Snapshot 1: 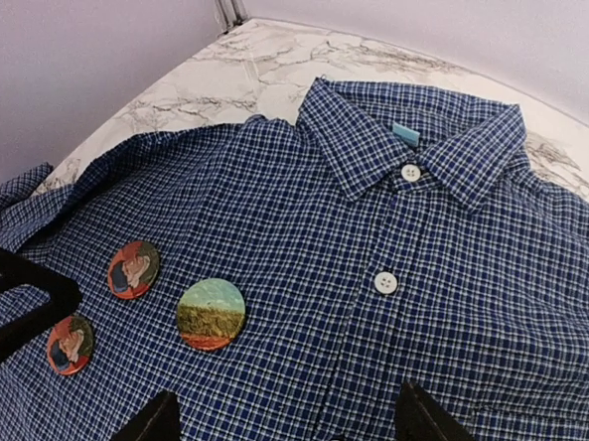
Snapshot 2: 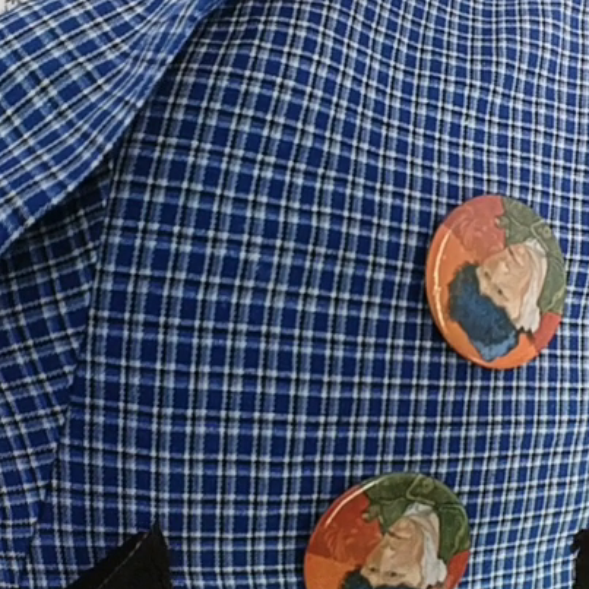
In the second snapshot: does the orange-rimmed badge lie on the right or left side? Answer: right
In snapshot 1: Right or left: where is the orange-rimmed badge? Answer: left
